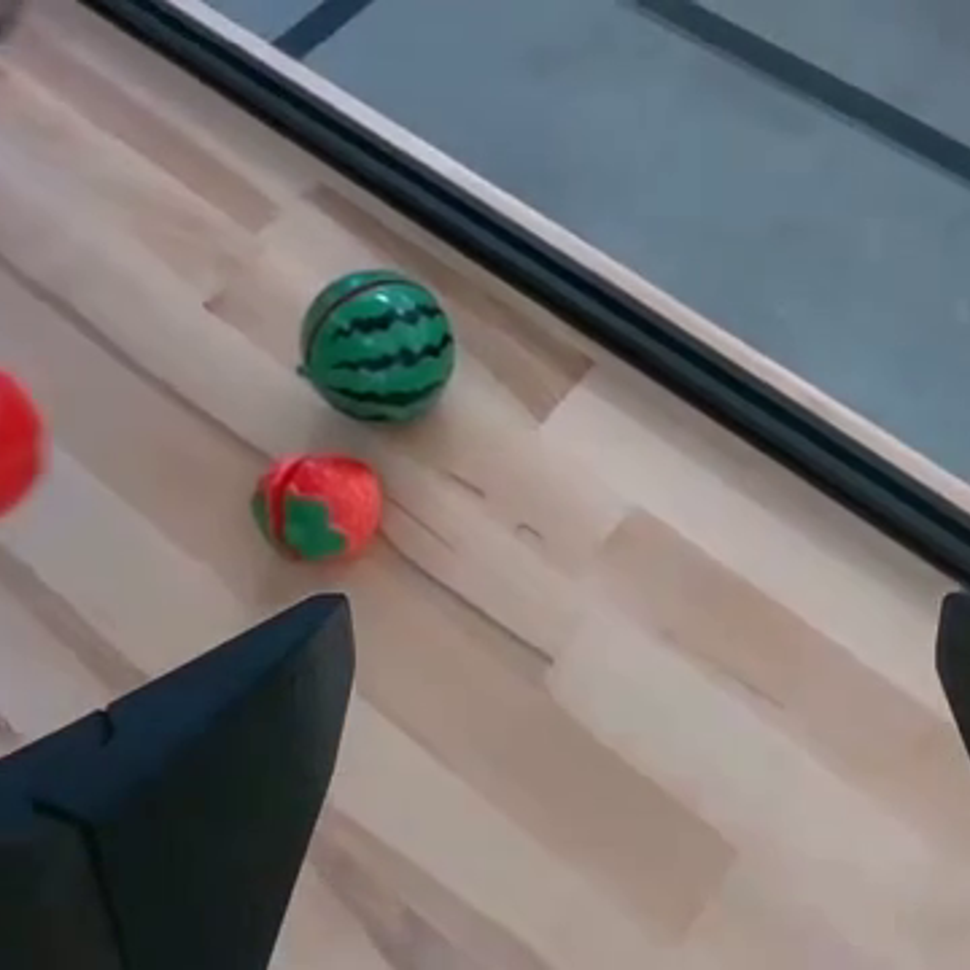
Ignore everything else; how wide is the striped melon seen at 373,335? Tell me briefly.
5.9 centimetres, roughly.
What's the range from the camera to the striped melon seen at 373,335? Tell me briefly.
34.2 centimetres, roughly.
